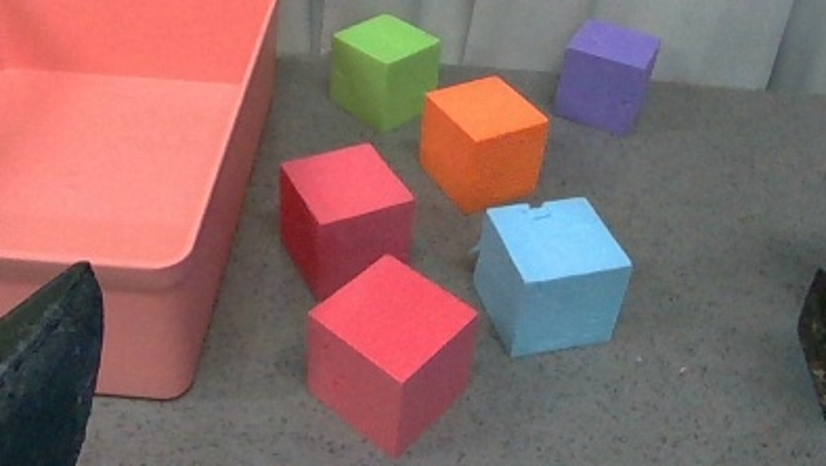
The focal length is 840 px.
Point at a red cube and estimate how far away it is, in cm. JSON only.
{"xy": [390, 339], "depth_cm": 38.8}
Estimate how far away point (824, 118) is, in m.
0.69
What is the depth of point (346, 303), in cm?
40.6
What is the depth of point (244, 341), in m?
0.46
